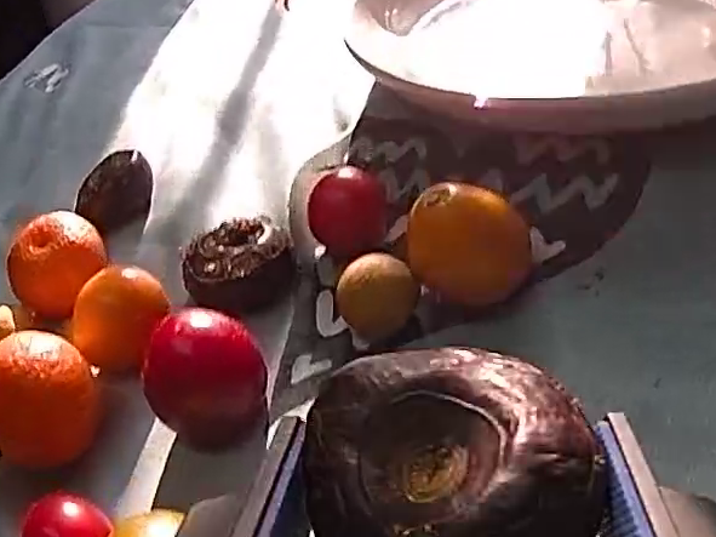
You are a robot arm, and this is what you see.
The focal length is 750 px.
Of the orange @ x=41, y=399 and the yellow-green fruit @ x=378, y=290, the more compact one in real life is the yellow-green fruit.
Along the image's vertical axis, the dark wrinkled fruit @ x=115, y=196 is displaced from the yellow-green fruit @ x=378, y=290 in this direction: up.
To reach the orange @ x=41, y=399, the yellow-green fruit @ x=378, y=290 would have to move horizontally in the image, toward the left.
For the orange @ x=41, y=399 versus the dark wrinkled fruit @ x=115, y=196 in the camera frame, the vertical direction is down.
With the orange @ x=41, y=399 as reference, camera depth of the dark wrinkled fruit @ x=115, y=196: farther.
